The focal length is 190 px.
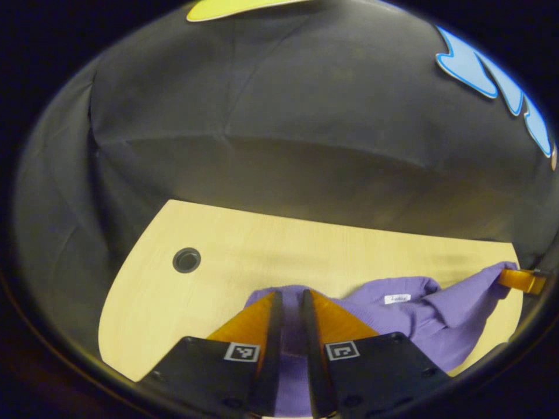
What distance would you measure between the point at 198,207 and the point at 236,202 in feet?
0.30

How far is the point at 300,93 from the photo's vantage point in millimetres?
202

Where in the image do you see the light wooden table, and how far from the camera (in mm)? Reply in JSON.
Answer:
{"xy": [267, 244], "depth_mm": 337}

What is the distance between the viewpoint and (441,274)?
254mm

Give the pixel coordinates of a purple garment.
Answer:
(418,320)

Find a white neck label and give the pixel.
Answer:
[397,298]

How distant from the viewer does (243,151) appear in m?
0.30

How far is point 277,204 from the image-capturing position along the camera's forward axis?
1.249 ft

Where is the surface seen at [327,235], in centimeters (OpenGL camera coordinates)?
(9.5, -5.9, -35.5)

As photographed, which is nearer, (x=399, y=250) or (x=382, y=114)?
(x=382, y=114)

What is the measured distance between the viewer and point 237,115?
25.1cm

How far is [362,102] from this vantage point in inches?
7.32

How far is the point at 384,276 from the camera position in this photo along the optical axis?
0.905ft

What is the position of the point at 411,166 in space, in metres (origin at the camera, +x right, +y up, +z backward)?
(0.203, 0.077, -0.228)

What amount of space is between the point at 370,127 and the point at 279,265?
0.28 m

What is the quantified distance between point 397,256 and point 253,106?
39.9 cm

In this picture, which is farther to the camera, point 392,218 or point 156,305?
point 392,218

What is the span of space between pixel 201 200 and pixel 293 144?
0.28 metres

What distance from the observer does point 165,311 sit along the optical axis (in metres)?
0.22
